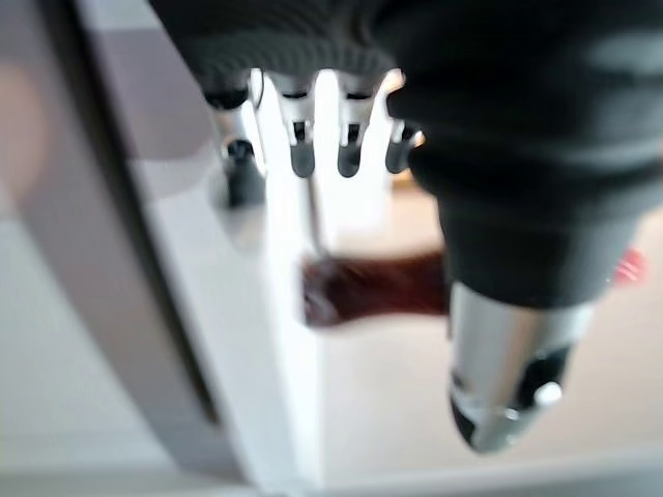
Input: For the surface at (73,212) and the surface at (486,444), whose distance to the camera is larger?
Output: The surface at (73,212).
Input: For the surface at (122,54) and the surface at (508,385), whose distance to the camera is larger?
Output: The surface at (122,54).
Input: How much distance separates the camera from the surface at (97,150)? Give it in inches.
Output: About 8.2 inches.
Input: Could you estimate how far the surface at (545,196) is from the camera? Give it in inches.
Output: About 2.1 inches.
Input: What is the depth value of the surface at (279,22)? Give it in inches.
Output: About 2.4 inches.
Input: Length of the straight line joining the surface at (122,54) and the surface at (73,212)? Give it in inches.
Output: About 5.4 inches.
